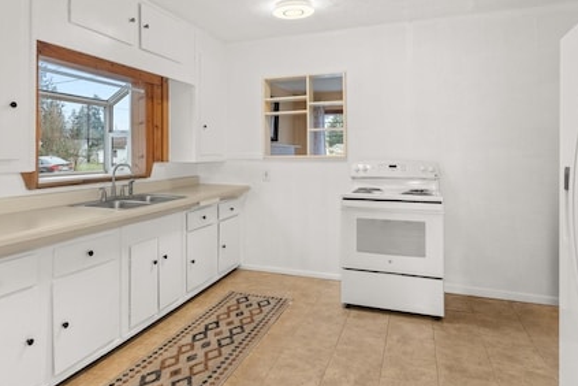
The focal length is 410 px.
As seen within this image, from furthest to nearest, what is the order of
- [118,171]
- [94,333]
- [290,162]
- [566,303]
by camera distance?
[290,162] > [118,171] > [94,333] > [566,303]

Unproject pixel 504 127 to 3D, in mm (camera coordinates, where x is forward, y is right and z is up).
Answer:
(3529, 1759, 550)

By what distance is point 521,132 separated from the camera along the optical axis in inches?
138

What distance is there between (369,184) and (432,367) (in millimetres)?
1654

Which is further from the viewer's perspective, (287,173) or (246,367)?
(287,173)

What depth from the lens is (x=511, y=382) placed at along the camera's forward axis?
2419 mm

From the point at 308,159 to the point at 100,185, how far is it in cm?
194

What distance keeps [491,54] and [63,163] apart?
347 cm

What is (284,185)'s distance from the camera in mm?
4126

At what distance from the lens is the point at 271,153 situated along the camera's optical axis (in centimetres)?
420

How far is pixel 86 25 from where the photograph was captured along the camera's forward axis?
227 centimetres

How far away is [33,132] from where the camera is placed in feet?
6.52

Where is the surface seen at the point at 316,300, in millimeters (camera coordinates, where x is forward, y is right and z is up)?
(3522, 208, -875)

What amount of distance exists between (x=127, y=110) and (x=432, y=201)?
253 cm

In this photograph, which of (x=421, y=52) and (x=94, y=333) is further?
(x=421, y=52)

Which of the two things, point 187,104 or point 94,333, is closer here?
point 94,333

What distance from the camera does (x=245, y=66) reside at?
414 centimetres

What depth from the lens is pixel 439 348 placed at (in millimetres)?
2786

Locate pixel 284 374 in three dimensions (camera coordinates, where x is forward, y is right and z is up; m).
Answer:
(2.39, -0.04, -1.00)

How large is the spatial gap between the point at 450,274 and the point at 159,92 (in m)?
3.03

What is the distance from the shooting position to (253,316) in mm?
3128

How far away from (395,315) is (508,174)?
4.91 ft

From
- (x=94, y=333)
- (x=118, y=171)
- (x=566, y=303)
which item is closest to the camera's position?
(x=566, y=303)
